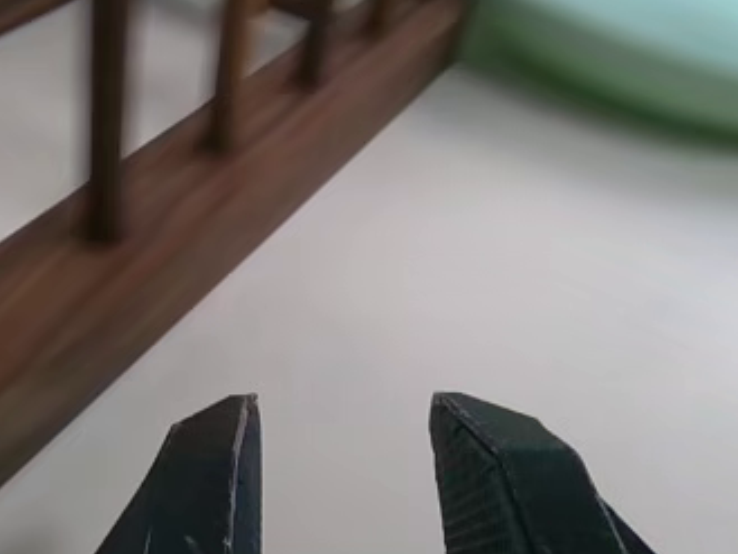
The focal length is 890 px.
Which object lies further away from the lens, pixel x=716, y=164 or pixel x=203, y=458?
Pixel x=716, y=164.

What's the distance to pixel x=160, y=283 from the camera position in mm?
159mm.

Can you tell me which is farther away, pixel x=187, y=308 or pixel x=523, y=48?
Pixel x=523, y=48.

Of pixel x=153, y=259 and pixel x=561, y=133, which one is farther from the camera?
Pixel x=561, y=133.

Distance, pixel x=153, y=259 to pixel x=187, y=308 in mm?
19mm.

